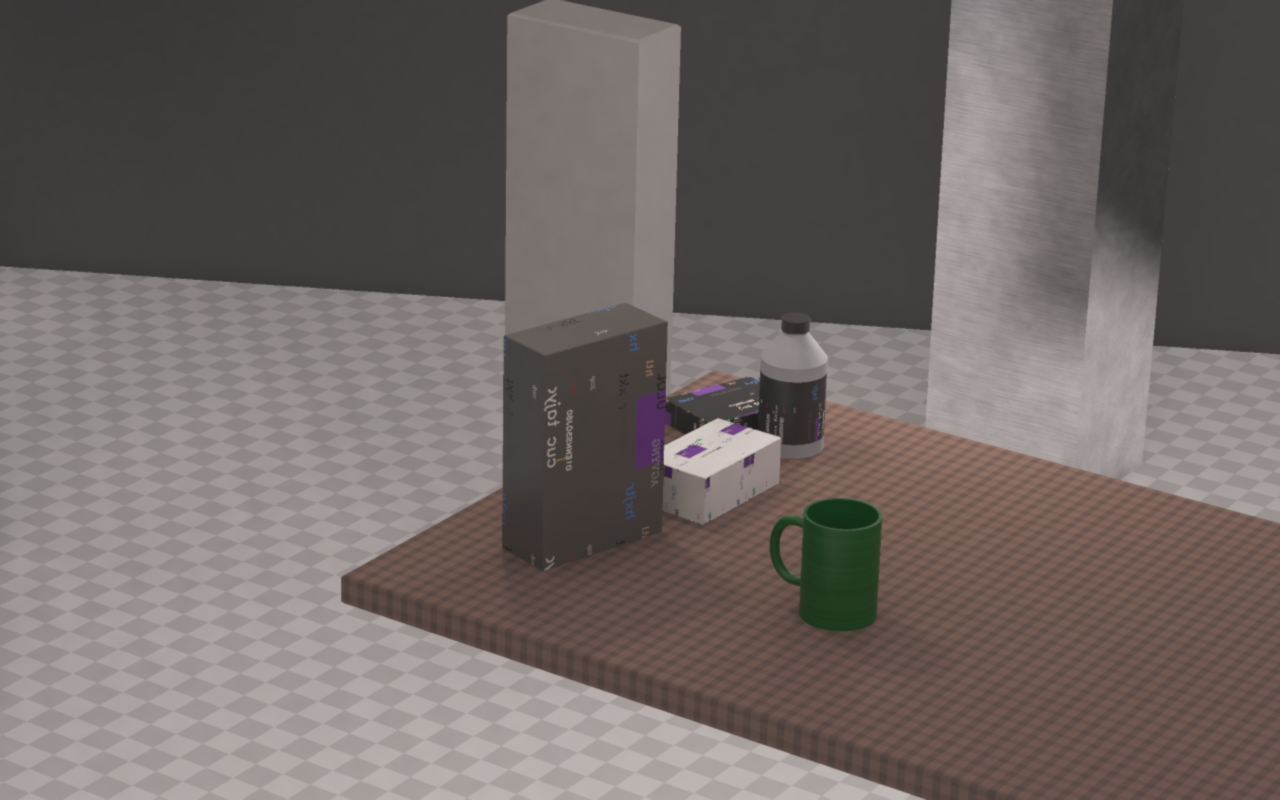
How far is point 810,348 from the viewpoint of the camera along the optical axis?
10.979ft

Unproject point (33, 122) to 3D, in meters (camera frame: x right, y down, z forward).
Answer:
(-1.173, -0.537, 6.247)

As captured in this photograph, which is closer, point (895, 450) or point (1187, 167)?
point (895, 450)

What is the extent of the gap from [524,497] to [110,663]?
1.872 metres

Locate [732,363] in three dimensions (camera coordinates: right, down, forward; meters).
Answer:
(0.171, -0.068, 5.988)

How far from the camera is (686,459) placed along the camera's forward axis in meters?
3.237

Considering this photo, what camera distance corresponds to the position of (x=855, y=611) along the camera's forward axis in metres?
3.000

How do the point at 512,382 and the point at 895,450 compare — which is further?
the point at 895,450

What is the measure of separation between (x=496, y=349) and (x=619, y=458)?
2.912 m

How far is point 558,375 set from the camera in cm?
304.1

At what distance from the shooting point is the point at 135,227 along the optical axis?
6.303 meters

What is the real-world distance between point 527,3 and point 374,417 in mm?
872

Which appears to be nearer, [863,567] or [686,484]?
[863,567]

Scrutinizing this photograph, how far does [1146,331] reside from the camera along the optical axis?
5473 millimetres

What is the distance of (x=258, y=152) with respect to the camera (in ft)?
20.373

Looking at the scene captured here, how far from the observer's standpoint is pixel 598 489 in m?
3.122

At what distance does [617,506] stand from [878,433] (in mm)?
409

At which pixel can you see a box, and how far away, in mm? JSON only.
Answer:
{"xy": [583, 434], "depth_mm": 3086}
